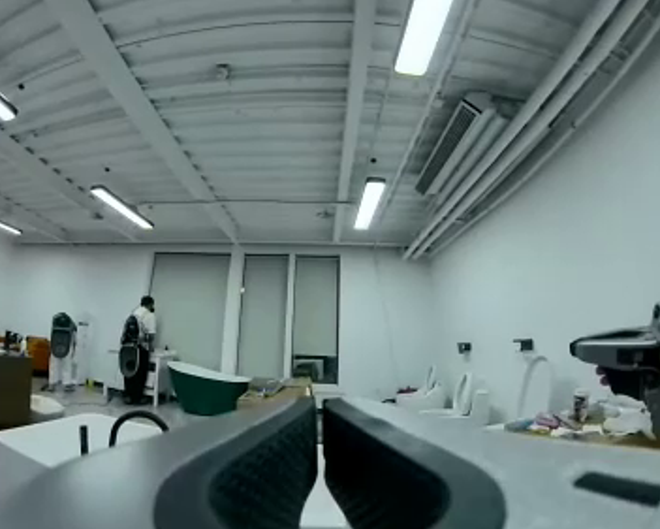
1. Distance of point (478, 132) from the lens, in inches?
81.6
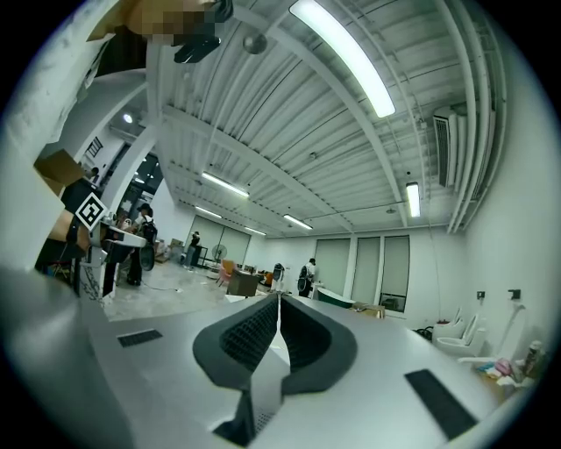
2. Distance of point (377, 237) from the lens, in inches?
146.5
